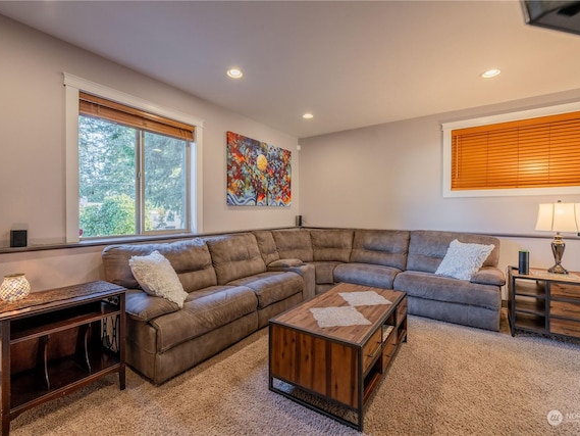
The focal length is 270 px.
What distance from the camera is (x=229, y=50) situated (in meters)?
2.26

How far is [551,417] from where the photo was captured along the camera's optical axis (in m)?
1.55

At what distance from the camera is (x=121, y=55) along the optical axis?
7.83 feet

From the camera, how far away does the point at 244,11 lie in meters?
1.82

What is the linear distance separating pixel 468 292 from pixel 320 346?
2.03 metres

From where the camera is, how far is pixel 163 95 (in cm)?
292

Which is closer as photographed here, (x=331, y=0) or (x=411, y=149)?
(x=331, y=0)

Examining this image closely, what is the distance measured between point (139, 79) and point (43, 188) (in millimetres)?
1344

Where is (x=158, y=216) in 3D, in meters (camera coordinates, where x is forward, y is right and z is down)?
(3.03, -1.45, -0.01)

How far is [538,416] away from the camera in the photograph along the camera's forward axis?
5.11 ft

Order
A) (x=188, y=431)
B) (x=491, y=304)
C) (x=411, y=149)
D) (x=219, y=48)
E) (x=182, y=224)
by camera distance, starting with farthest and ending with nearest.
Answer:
(x=411, y=149) → (x=182, y=224) → (x=491, y=304) → (x=219, y=48) → (x=188, y=431)

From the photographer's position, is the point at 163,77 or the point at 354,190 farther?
the point at 354,190

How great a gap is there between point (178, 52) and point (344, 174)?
304cm

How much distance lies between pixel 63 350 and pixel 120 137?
1.87 meters

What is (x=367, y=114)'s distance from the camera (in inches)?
149

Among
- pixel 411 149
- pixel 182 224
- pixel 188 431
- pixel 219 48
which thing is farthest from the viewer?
pixel 411 149

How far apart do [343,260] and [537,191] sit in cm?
254

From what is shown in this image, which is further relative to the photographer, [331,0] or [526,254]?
[526,254]

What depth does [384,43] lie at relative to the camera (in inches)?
83.8

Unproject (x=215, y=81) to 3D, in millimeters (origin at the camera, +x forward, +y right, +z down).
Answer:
(2814, -765, -1413)

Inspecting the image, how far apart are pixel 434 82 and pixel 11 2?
345 cm

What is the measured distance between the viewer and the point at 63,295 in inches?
69.3

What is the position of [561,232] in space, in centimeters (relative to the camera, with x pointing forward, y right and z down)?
(278, 287, 15)
